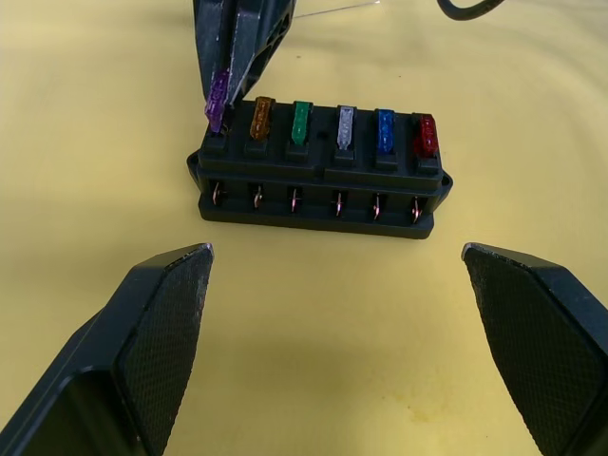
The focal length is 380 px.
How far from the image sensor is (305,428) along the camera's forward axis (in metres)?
0.115

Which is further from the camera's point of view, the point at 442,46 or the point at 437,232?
the point at 442,46

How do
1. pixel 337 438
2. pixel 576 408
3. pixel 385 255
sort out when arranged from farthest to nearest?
pixel 385 255 → pixel 337 438 → pixel 576 408

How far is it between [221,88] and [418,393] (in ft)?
0.400

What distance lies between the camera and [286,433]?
11.3cm

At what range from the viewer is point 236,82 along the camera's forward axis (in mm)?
131

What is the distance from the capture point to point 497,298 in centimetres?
8.5

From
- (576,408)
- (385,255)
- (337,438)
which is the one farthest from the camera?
(385,255)

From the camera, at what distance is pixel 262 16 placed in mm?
124

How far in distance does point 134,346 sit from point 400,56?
0.230m

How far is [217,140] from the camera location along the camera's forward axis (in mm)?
138

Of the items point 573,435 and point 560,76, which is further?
point 560,76

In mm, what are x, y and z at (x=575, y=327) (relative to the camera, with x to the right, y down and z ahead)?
(45, 17, 61)

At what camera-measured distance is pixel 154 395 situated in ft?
0.214

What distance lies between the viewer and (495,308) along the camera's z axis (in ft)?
0.282

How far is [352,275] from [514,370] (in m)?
0.076

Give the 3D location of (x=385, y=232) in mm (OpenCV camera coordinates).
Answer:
(34, 2, 155)

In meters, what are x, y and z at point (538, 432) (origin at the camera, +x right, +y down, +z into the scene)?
(0.045, 0.040, 0.071)

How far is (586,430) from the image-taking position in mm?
60

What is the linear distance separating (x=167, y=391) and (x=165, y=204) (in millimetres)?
111

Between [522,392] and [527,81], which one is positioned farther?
[527,81]

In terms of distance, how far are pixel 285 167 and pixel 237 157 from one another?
0.73 inches

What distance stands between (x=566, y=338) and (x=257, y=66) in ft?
0.411
